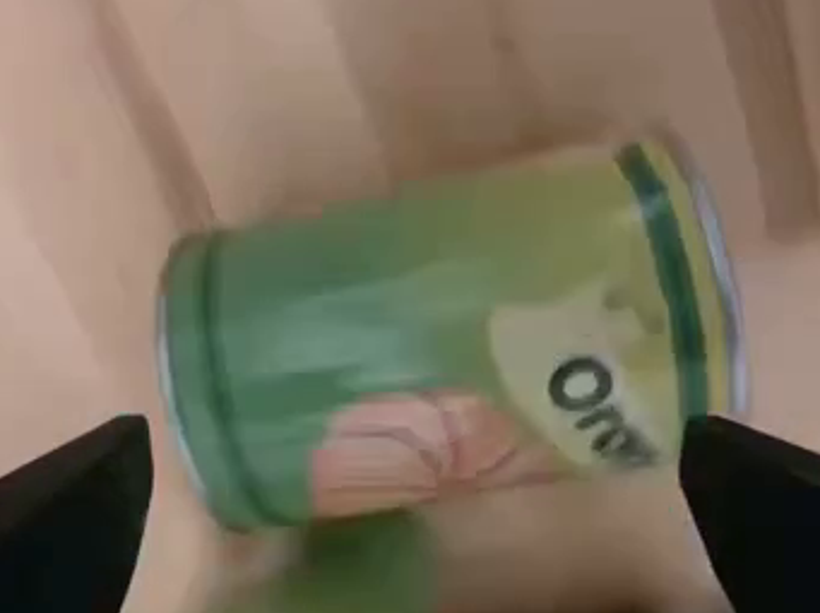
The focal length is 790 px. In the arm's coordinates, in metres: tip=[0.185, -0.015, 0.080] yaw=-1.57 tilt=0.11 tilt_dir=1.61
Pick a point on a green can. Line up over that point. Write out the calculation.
Green can: pixel (434, 342)
Going straight down, the gripper lands at: (435, 361)
Offset right in the image ~ 0.000 m
Offset up in the image ~ 0.003 m
Image right, in the arm's axes = (cos(yaw), sin(yaw)) = (cos(-1.57), sin(-1.57)) = (0.001, -1.000)
Image up, in the arm's axes = (-sin(yaw), cos(yaw)) = (1.000, 0.001)
Move = offset right * image right + offset up * image up = 0.000 * (0.001, -1.000) + 0.003 * (1.000, 0.001) = (0.003, 0.000) m
New position = tip + move = (0.185, -0.015) + (0.003, 0.000) = (0.188, -0.015) m
Length of the move = sqrt(0.003**2 + 0.000**2) = 0.003 m
Lined up to begin with (within 0.02 m)? 0.003 < 0.02, so yes
